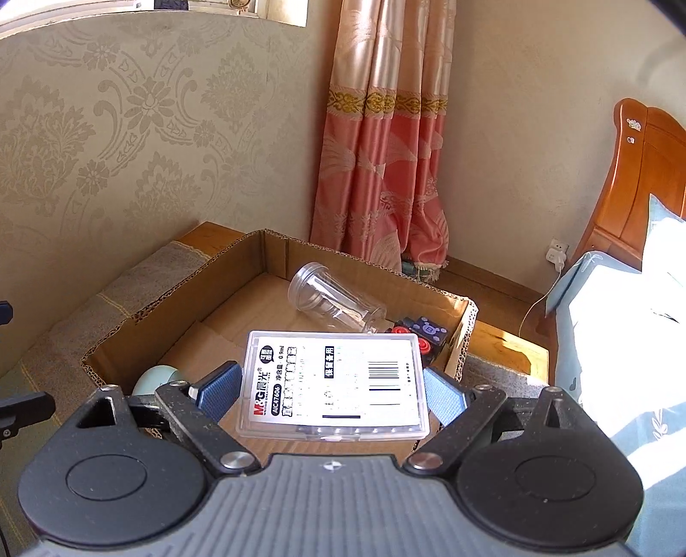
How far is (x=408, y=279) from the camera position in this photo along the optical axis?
0.31 metres

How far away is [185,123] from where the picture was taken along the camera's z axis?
1.293 ft

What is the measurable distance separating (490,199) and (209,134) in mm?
1116

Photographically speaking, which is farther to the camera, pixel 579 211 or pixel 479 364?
pixel 579 211

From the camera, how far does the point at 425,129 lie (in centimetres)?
86.1

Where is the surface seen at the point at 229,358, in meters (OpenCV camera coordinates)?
(-0.098, 0.061, 0.287)

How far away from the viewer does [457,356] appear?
0.24 meters

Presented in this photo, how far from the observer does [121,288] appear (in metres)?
0.36

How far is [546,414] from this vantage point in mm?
67

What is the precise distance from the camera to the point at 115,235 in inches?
14.34

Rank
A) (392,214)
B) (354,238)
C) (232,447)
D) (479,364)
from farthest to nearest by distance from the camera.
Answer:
1. (392,214)
2. (354,238)
3. (479,364)
4. (232,447)

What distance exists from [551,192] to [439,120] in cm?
55.1

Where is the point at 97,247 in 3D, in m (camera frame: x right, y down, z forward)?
(-0.316, -0.063, 0.341)

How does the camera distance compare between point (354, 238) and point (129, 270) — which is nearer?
point (129, 270)

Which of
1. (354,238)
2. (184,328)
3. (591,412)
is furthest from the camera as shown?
(354,238)

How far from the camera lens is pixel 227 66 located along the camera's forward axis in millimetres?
404

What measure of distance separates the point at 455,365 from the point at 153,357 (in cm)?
27.1

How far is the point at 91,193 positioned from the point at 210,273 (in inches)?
8.14

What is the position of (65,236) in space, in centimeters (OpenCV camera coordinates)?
(-32.9, -7.1, 28.5)

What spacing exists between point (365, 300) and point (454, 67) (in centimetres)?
114.4

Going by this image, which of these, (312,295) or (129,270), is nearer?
(312,295)

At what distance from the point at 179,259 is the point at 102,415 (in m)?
0.39

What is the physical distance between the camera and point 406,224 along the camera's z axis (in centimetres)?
103.7
